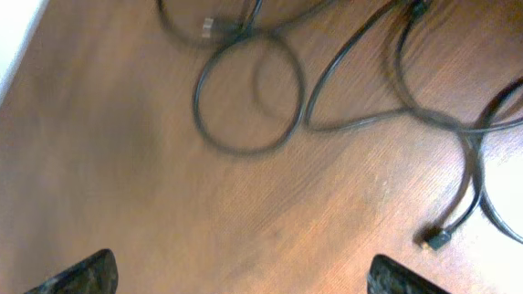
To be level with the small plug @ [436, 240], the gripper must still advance 0.167m.
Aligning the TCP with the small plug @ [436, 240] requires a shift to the right.
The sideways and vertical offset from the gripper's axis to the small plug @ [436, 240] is 0.192m to the right and 0.123m down.
